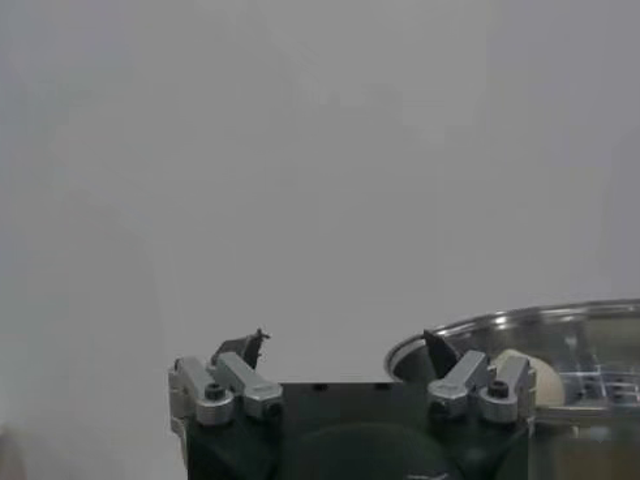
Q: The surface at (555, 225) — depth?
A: 25.1 inches.
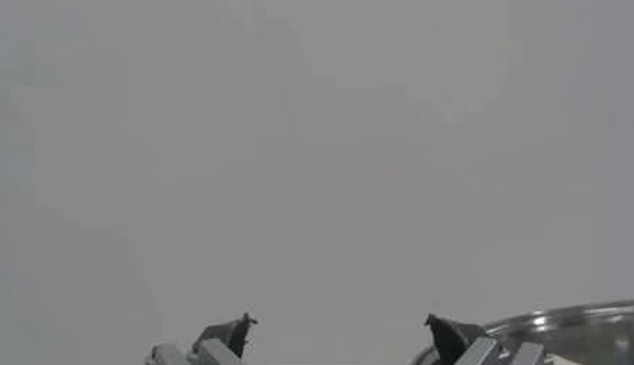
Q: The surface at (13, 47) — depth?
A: 26.1 inches.
